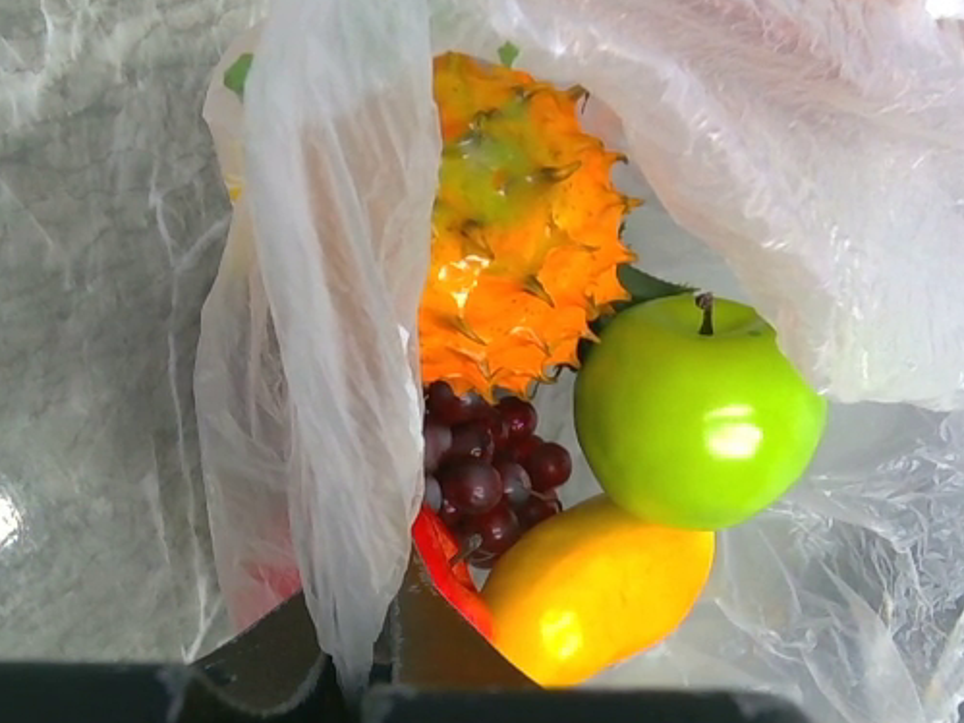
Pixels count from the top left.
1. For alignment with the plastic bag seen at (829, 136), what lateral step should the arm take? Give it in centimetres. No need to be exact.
About 10 centimetres to the right.
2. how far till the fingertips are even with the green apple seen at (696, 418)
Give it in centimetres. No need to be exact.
That'd be 7 centimetres.
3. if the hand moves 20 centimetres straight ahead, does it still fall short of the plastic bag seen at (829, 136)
nope
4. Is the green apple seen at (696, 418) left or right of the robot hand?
Right for the green apple seen at (696, 418).
